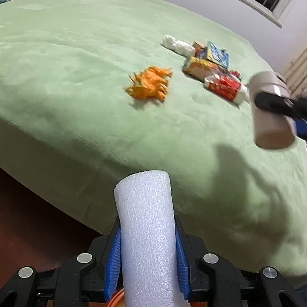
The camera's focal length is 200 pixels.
is the bed near (58, 94) more distant from the lens than the wrappers near (213, 69)
(A) Yes
(B) No
B
What's the straight distance from the wrappers near (213, 69) over to the bed near (58, 94)?
(A) 14cm
(B) 20cm
(C) 29cm
C
Based on this photo, what's the distance between the spot at (208, 159) and the spot at (296, 209)?
(A) 19cm
(B) 11cm
(C) 32cm
A
Looking at this photo, what's the depth of the spot at (234, 87)?
(A) 20cm
(B) 34cm
B
Compute the depth of the spot at (185, 146) in camera coordinates.
(A) 4cm
(B) 23cm
(C) 7cm
(D) 13cm
B
